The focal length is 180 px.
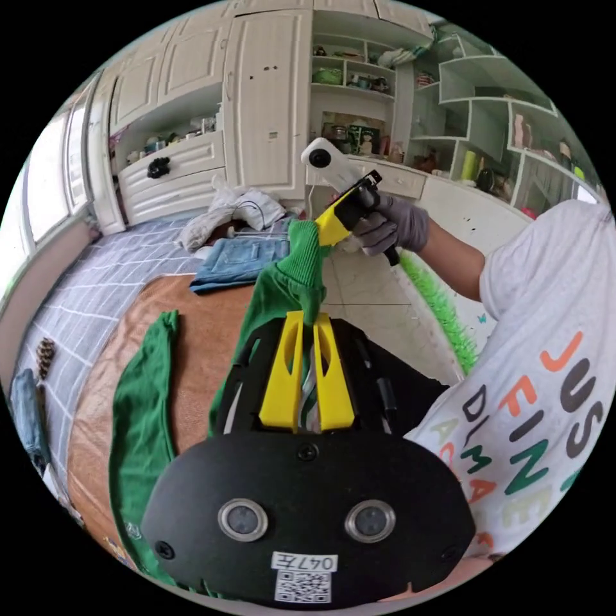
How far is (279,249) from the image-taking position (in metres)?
1.136

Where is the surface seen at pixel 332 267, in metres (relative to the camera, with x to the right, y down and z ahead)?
(0.345, -0.676, 2.609)

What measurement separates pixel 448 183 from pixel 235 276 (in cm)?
224.2

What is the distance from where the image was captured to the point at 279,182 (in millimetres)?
1620

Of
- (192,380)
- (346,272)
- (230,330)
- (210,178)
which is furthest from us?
(346,272)

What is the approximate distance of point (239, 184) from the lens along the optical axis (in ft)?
5.184

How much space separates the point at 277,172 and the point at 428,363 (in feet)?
8.446

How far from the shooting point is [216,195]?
1561 mm

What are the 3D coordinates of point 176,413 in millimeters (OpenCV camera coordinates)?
(-444, 334, 449)

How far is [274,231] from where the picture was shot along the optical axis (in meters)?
1.411

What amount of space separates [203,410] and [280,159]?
2121mm

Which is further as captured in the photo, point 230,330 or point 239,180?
point 239,180

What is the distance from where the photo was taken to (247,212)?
1446mm

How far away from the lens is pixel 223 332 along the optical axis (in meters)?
0.717

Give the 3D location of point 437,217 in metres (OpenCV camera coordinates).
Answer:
(1.434, -1.065, 1.556)

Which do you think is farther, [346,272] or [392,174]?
[346,272]

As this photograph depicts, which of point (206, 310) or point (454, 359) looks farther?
point (454, 359)

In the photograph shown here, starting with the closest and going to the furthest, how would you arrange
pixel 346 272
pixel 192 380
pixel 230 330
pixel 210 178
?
pixel 192 380, pixel 230 330, pixel 210 178, pixel 346 272

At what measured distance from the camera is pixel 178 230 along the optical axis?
1523 millimetres

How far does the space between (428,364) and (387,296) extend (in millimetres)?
1042

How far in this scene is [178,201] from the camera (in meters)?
1.582

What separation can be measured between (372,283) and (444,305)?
104.0cm

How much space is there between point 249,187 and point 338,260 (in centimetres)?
169.1
